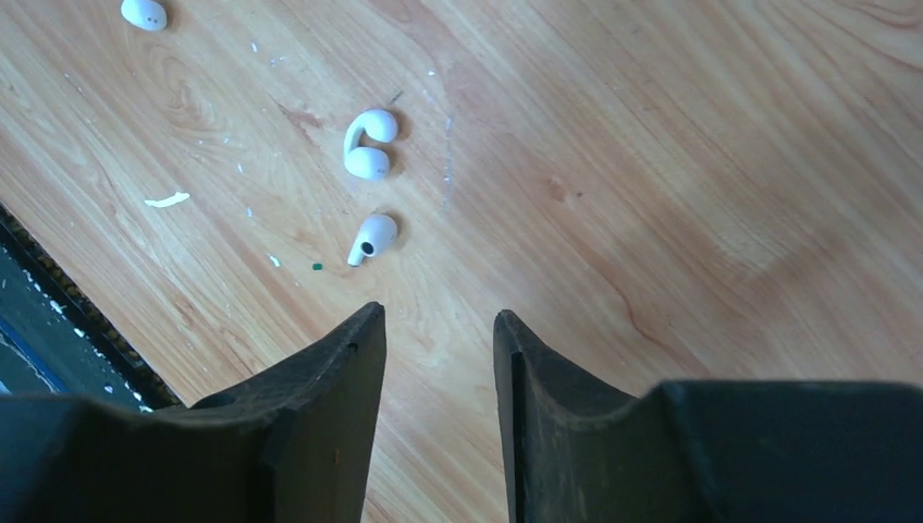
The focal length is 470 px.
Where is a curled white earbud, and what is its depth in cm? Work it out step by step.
Pixel: (367, 162)
Opposite edges: (361, 177), (377, 109)
Apparent size = sqrt((377 - 361)^2 + (177 - 109)^2) = 70 px
Actual size: about 2.7 cm
Depth = focal length * actual size / apparent size = 470 * 2.7 / 70 = 18.1 cm
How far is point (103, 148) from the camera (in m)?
0.25
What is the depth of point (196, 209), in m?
0.24
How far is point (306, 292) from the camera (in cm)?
22.9
